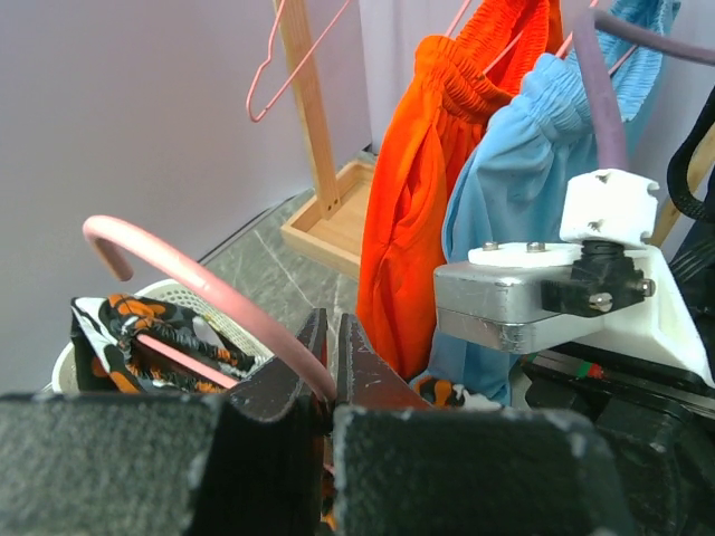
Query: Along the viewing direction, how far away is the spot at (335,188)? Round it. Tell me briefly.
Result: The camera sees the spot at (335,188) at a depth of 85cm.
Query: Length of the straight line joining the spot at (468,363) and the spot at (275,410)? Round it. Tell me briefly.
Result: From the spot at (468,363) to the spot at (275,410) it is 48cm.
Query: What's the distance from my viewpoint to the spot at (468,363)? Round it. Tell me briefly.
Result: The estimated depth of the spot at (468,363) from the camera is 52cm.
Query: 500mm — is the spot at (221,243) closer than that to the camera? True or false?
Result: False.
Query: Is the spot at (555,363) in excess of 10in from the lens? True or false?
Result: False.
